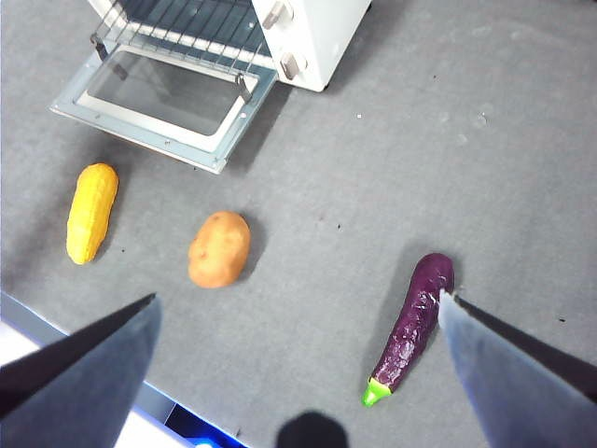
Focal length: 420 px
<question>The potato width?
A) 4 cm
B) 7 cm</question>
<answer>B)</answer>
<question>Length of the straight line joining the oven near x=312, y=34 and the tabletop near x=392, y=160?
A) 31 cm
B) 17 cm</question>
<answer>B)</answer>
